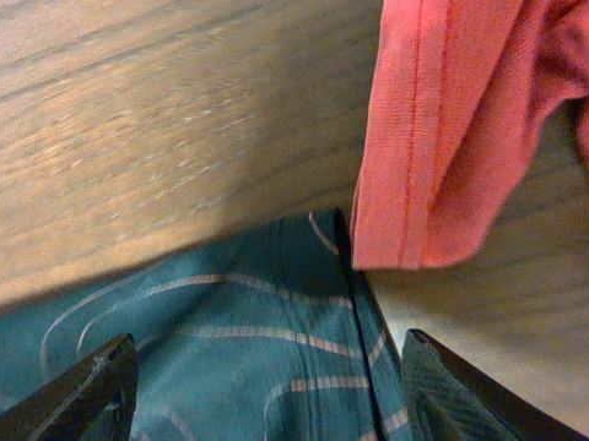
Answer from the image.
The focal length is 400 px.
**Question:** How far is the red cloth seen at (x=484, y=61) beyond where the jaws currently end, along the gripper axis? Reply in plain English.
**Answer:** The approach depth from the fingertips to the red cloth seen at (x=484, y=61) is about 23 millimetres.

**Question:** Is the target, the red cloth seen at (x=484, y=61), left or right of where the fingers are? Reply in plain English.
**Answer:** The red cloth seen at (x=484, y=61) is positioned to the gripper's right.

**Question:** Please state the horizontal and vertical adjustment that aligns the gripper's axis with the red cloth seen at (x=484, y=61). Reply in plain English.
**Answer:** The sideways and vertical offset from the gripper's axis to the red cloth seen at (x=484, y=61) is 48 millimetres to the right and 66 millimetres up.

